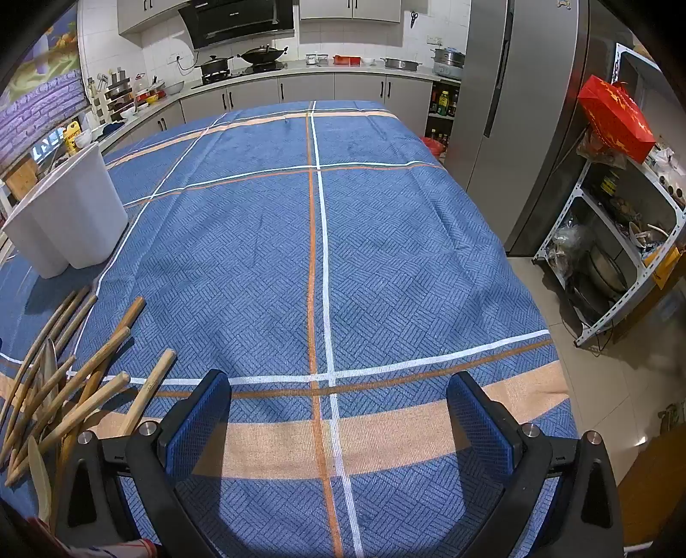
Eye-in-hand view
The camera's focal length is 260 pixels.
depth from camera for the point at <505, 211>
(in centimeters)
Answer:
115.5
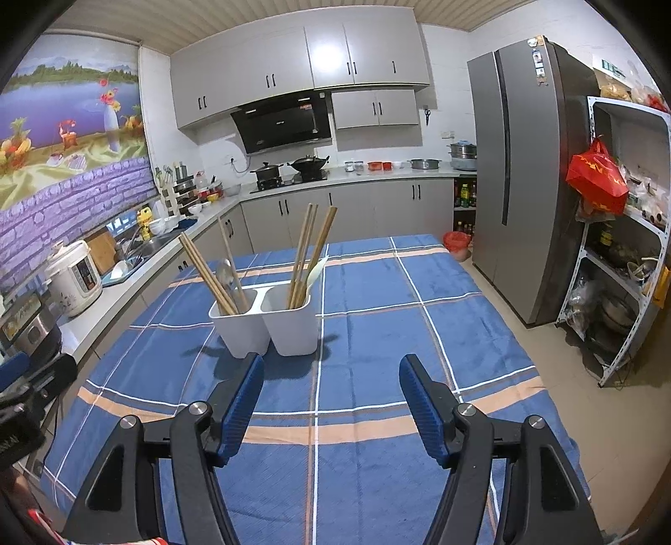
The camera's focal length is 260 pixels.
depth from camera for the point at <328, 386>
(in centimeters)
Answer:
33.2
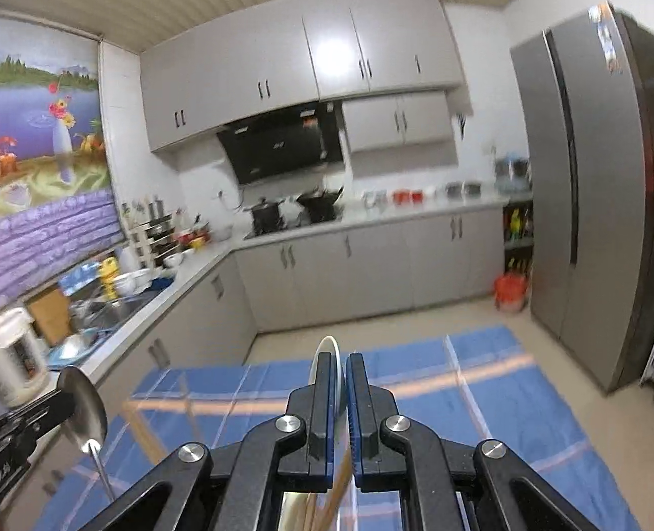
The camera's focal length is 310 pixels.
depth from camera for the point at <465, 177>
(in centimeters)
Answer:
242.5
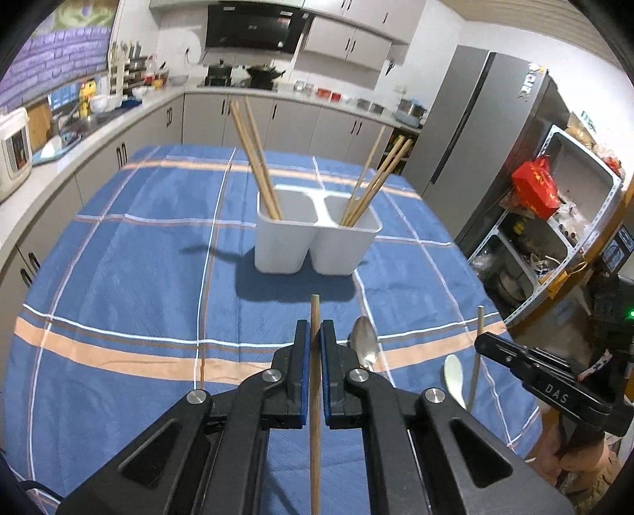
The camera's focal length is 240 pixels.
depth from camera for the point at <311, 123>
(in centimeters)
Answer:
191.7
